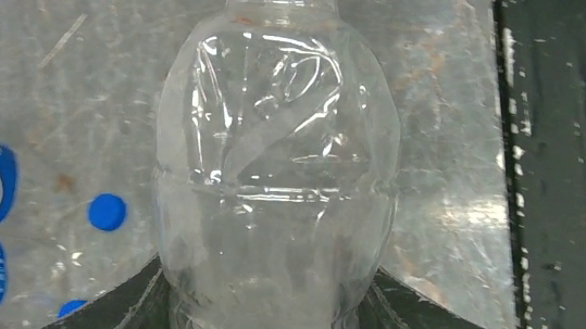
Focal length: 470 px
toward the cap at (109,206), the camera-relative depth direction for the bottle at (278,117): farther
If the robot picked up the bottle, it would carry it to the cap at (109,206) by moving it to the left in the frame.
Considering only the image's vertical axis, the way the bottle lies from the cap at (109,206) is up.
